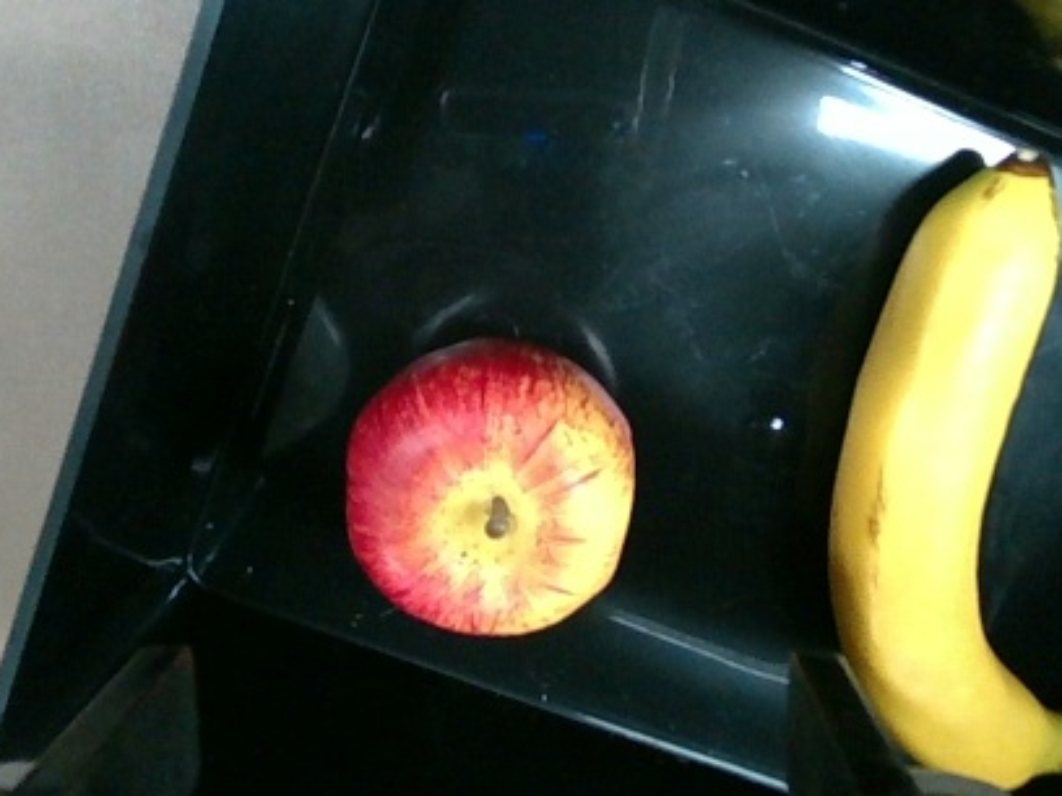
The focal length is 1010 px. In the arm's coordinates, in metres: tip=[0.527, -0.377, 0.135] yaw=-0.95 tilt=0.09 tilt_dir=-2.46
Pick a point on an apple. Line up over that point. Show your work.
Apple: at (490, 456)
Going straight down, the gripper lands at: (509, 535)
Error right in the image ≈ -0.003 m
Error up in the image ≈ 0.020 m
Image right, in the arm's axes = (cos(yaw), sin(yaw)) = (cos(-0.95), sin(-0.95)) = (0.582, -0.813)
Image up, in the arm's axes = (-sin(yaw), cos(yaw)) = (0.813, 0.582)
Move = error right · image right + error up · image up = -0.003 · (0.582, -0.813) + 0.020 · (0.813, 0.582) = (0.015, 0.014) m
Target = tip + move = (0.527, -0.377) + (0.015, 0.014) = (0.542, -0.363) m
Length of the move = √(0.015² + 0.014²) = 0.021 m
Lined up to begin with (within 0.02 m)? 0.021 ≥ 0.02, so no
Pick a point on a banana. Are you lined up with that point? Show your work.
Banana: at (959, 326)
Going straight down, the gripper lands at: (509, 535)
Error right in the image ≈ 0.114 m
Error up in the image ≈ 0.043 m
Image right, in the arm's axes = (cos(yaw), sin(yaw)) = (cos(-0.95), sin(-0.95)) = (0.582, -0.813)
Image up, in the arm's axes = (-sin(yaw), cos(yaw)) = (0.813, 0.582)
Move = error right · image right + error up · image up = 0.114 · (0.582, -0.813) + 0.043 · (0.813, 0.582) = (0.101, -0.068) m
Target = tip + move = (0.527, -0.377) + (0.101, -0.068) = (0.628, -0.445) m
Length of the move = √(0.101² + (-0.068)²) = 0.122 m
Lined up (within 0.02 m)? 0.122 ≥ 0.02, so no
